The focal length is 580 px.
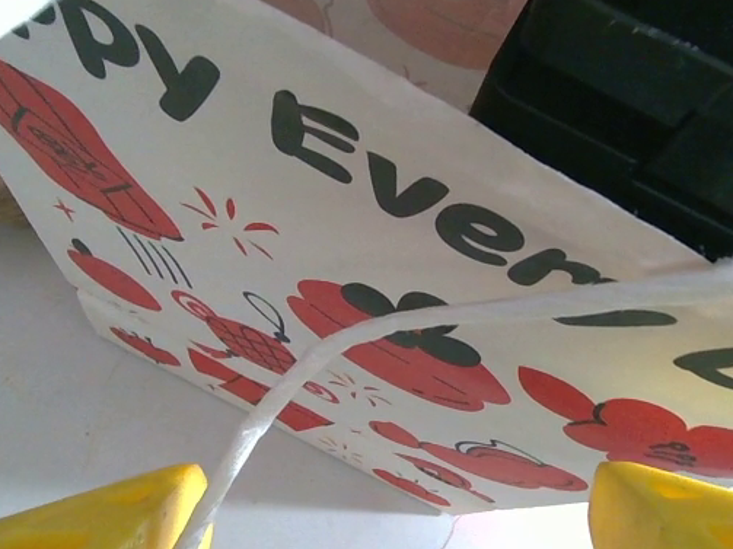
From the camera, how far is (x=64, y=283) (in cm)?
30.6

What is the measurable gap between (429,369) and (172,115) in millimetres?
85

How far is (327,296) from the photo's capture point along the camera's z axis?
0.461 feet

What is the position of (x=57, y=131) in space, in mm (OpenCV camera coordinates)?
(-71, -33, 134)

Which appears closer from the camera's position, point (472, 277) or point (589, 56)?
point (589, 56)

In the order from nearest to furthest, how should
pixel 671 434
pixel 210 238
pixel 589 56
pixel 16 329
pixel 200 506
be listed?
pixel 589 56, pixel 200 506, pixel 671 434, pixel 210 238, pixel 16 329

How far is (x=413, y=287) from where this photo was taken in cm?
11.8

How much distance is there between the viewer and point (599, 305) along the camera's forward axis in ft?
0.292

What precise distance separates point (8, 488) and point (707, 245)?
29.7 cm

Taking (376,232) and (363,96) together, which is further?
(376,232)

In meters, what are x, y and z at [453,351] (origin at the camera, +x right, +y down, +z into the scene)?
(0.021, 0.018, 0.133)

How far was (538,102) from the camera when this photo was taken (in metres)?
0.076

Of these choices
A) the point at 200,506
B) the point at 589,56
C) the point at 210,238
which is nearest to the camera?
the point at 589,56

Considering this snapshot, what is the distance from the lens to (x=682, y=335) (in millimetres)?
91

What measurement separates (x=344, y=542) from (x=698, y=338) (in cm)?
24.1

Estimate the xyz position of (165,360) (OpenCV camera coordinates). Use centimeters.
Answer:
(-9.6, 4.1, 27.9)

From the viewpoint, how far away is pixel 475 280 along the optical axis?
105mm

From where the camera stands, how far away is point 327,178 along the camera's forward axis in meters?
0.101

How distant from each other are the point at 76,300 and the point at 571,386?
0.877 ft

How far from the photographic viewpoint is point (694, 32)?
6.6 cm

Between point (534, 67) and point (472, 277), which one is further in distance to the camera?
point (472, 277)

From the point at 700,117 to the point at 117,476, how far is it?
285 mm

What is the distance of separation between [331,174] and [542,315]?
0.144ft
